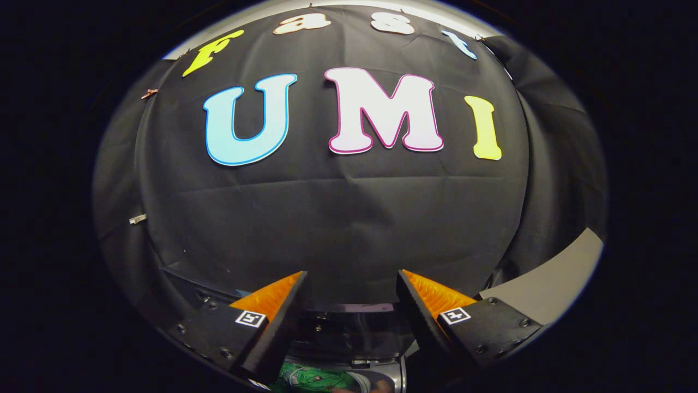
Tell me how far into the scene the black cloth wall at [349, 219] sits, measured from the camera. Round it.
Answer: 51 centimetres, roughly.
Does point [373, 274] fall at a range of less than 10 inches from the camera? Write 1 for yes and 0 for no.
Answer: 0
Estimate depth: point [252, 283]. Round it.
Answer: The camera is 53 centimetres from point [252, 283].
